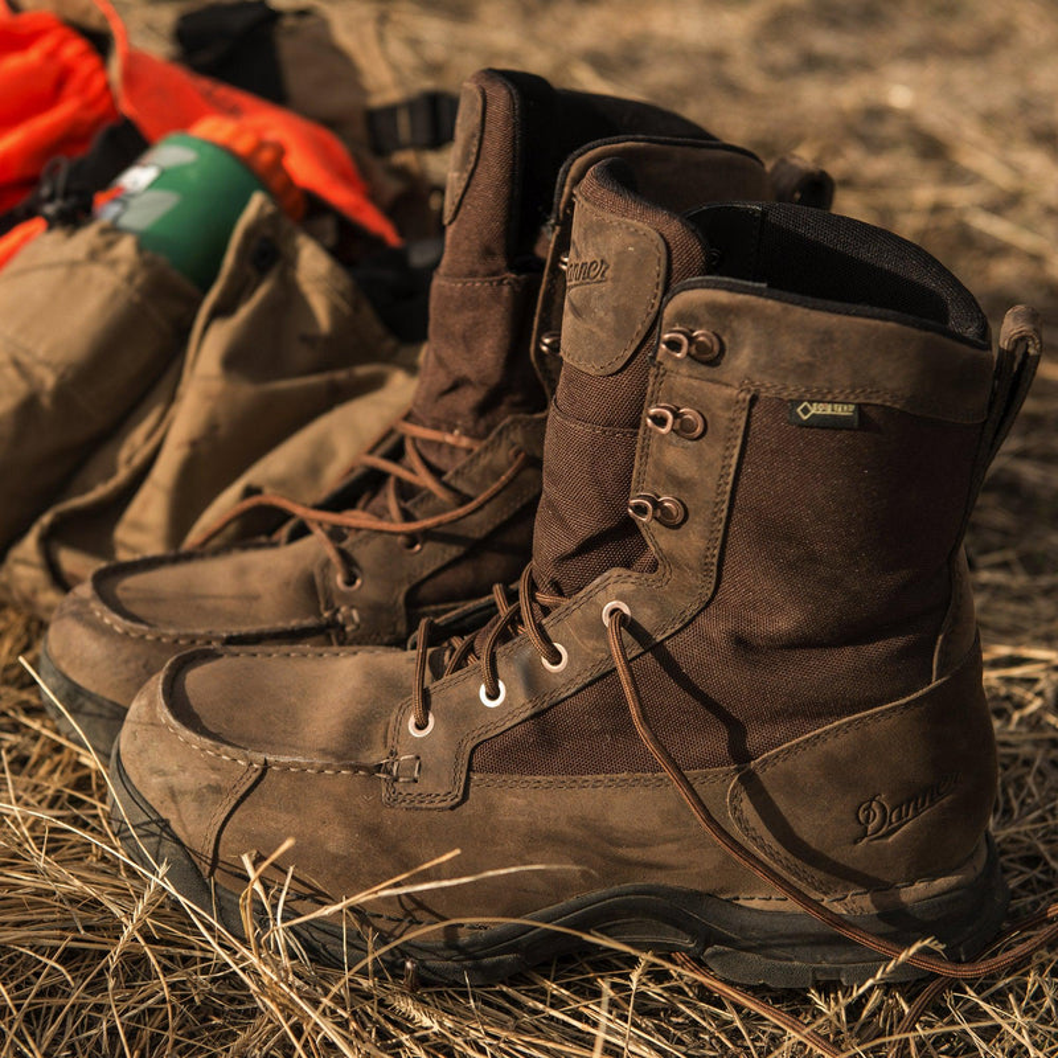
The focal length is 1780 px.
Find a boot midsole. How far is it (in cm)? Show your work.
Location: (614, 919)
Opposite edges: (131, 853), (977, 946)
Apparent span = sqrt((977 - 131)^2 + (946 - 853)^2) = 851 px
Real span: about 30.4 cm
Distance = focal length * real span / apparent span = 1780 * 30.4 / 851 = 63.6 cm
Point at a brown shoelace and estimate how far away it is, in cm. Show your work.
Location: (389, 491)
Opposite edges: (191, 546), (527, 459)
Apparent span = sqrt((527 - 191)^2 + (546 - 459)^2) = 347 px
Real span: about 14.4 cm
Distance = focal length * real span / apparent span = 1780 * 14.4 / 347 = 73.9 cm
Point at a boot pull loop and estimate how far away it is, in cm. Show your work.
Location: (1013, 370)
Opposite edges: (987, 464), (1029, 306)
Apparent span = sqrt((1029 - 987)^2 + (464 - 306)^2) = 163 px
Real span: about 5.2 cm
Distance = focal length * real span / apparent span = 1780 * 5.2 / 163 = 56.8 cm
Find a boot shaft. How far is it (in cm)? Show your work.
Location: (761, 471)
Opposite edges: (718, 762), (792, 212)
Apparent span = sqrt((792 - 718)^2 + (762 - 212)^2) = 555 px
Real span: about 18.2 cm
Distance = focal length * real span / apparent span = 1780 * 18.2 / 555 = 58.4 cm
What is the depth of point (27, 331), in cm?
81.5
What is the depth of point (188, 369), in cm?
84.5
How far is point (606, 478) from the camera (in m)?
0.61
